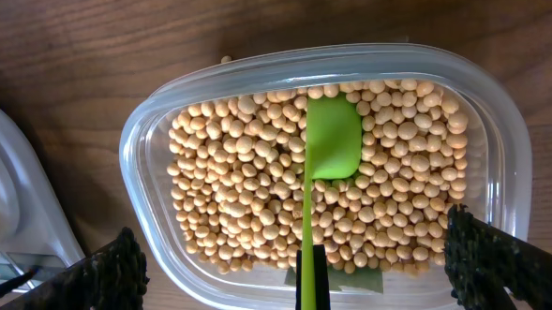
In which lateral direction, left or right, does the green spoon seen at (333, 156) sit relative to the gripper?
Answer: That's right.
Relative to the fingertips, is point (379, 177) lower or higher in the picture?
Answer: In the picture, point (379, 177) appears higher than the fingertips.
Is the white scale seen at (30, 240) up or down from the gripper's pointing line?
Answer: It's down.
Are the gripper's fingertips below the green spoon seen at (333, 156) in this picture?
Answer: Yes.
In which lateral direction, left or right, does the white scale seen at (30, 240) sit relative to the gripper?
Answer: That's left.
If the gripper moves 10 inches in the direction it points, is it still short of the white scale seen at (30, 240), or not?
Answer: no
